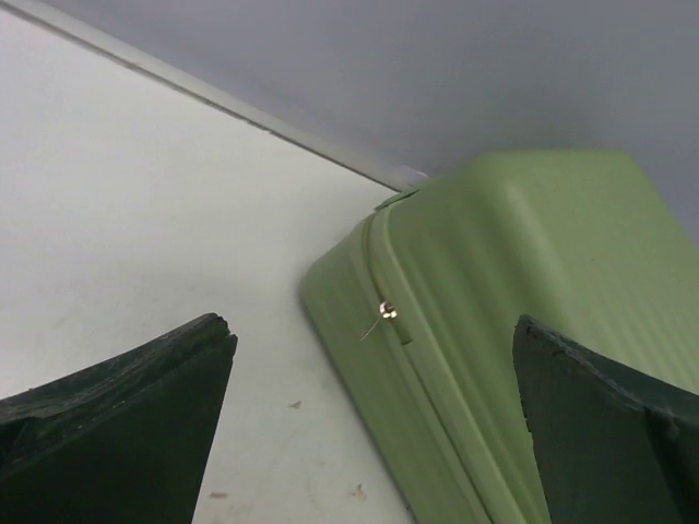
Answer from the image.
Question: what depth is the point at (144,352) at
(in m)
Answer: 0.112 m

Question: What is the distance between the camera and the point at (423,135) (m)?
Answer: 0.569 m

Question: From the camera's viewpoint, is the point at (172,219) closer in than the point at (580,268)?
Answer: no

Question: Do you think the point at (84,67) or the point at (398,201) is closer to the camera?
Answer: the point at (398,201)

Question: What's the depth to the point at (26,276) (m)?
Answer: 0.341 m

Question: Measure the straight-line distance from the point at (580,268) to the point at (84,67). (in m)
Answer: 0.440 m

